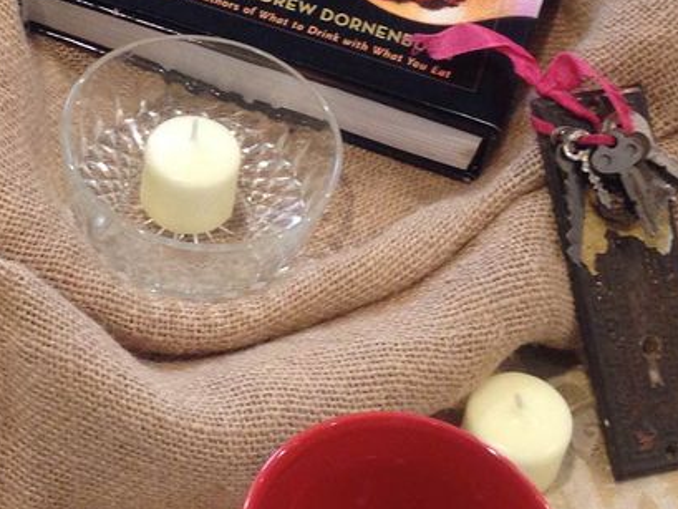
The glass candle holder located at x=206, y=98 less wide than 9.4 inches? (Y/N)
Y
